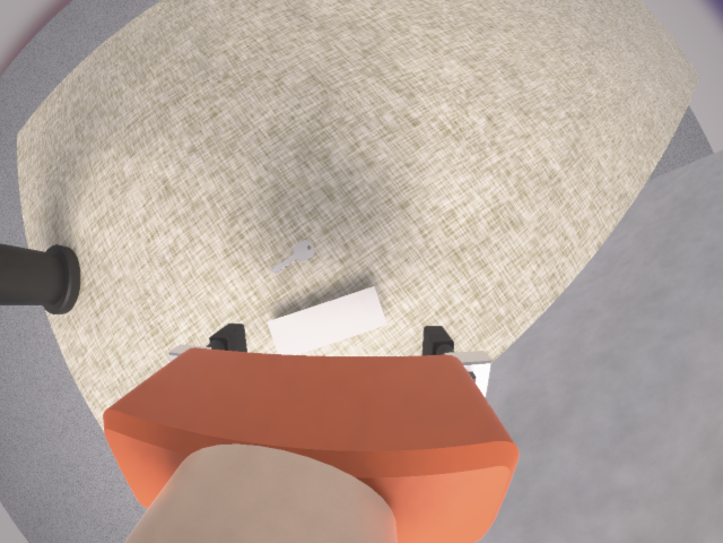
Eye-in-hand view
> Figure out the distance from the fingertips to the block. Give it in cm.
About 9.6 cm from the block.
> Depth estimate for the key, please. Give it in cm.
It's about 28.5 cm away.
> The gripper should point straight at the key. How far must it move in each in-plane direction? Give it in cm.
Correction is 4.6 cm left and 3.9 cm up.
> For the TCP to reach the spot at pixel (254, 259), what translation is needed in the TCP frame? Give it in cm.
Go 9.0 cm left, 3.5 cm up and 12.6 cm forward.
> fingers to the spot at pixel (530, 164) how far
Give it in cm.
32.0 cm.
> Please tell me how far I should go up or down in the end effector's frame to center on the spot at pixel (337, 93). Give it in cm.
Estimate: 22.2 cm up.
> With 8 cm more along my pointing direction, would I still be short of the spot at pixel (337, 93)? Return a boolean.
True
